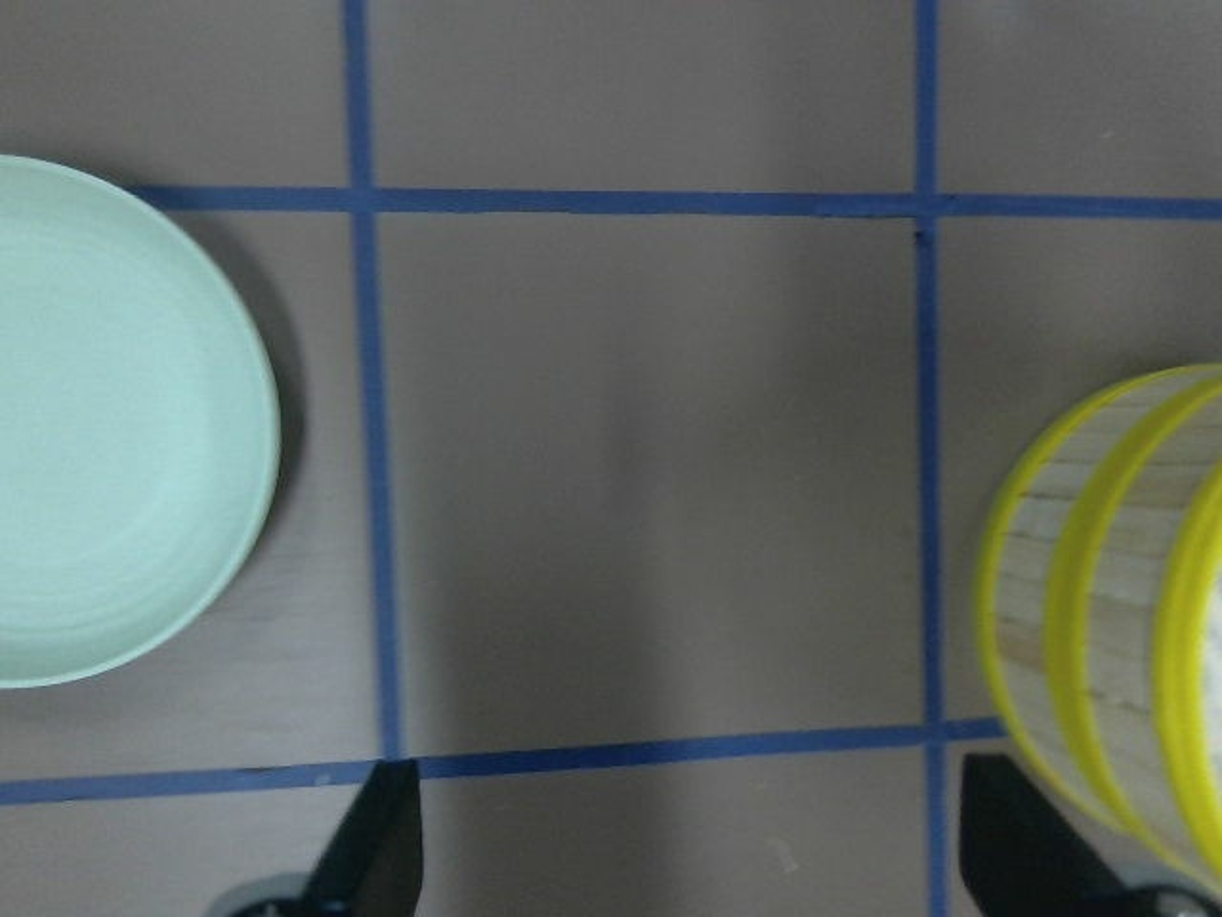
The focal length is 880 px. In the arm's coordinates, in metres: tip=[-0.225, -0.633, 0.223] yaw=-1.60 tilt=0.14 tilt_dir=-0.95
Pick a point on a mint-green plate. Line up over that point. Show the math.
Mint-green plate: pixel (138, 390)
Spot straight below the gripper: (587, 582)
Error right in the picture ~ -0.183 m
Error up in the picture ~ 0.084 m
Picture right, in the arm's axes = (cos(yaw), sin(yaw)) = (cos(-1.60), sin(-1.60)) = (-0.029, -1.000)
Picture up, in the arm's axes = (-sin(yaw), cos(yaw)) = (1.000, -0.029)
Move = error right * picture right + error up * picture up = -0.183 * (-0.029, -1.000) + 0.084 * (1.000, -0.029) = (0.089, 0.181) m
Goal = tip + move = (-0.225, -0.633) + (0.089, 0.181) = (-0.136, -0.452) m
Distance to move = sqrt(0.089**2 + 0.181**2) = 0.202 m
Already lined up (within 0.02 m)? 0.202 >= 0.02, so no
